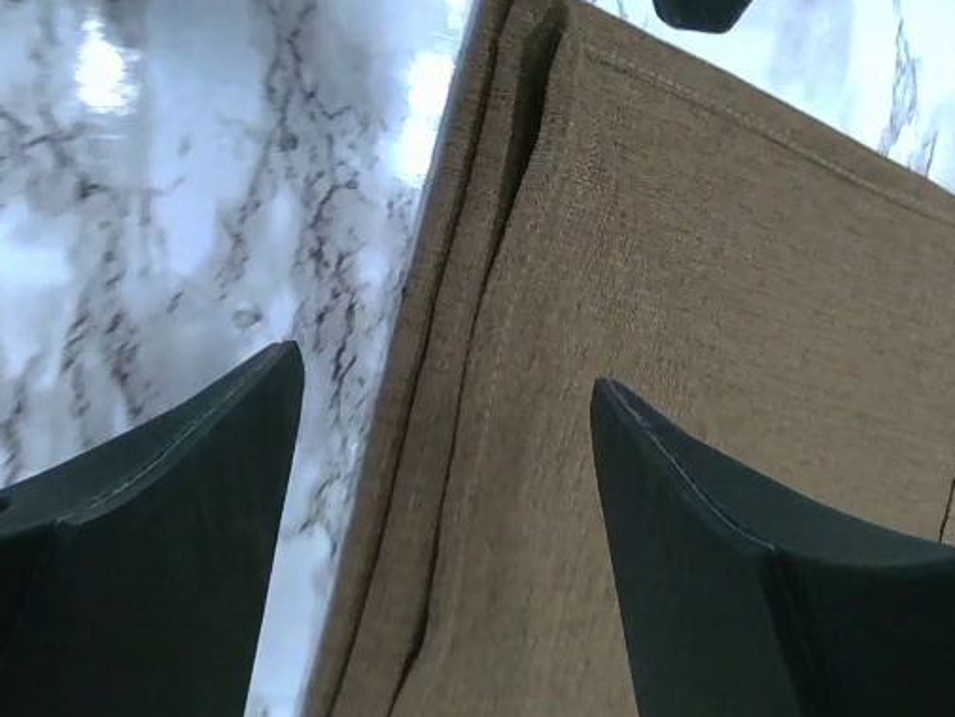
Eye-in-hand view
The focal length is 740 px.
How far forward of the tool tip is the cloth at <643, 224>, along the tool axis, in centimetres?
7.1 cm.

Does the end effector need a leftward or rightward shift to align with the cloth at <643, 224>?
Right.

